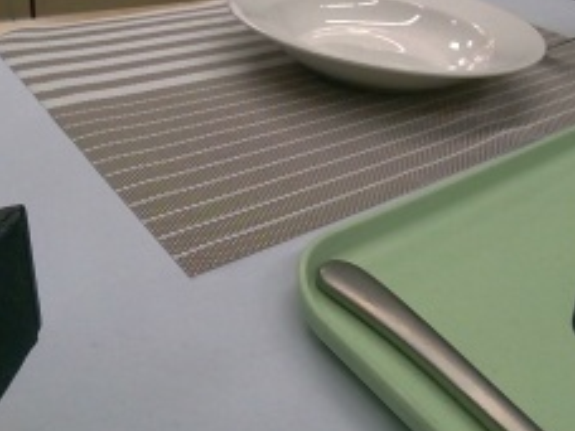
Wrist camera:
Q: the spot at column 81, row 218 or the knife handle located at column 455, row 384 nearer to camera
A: knife handle located at column 455, row 384
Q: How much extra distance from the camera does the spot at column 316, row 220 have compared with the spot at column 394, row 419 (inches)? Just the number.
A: 2.9
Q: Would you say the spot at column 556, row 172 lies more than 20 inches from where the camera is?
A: No.
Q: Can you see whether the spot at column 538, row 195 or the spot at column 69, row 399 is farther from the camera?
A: spot at column 538, row 195
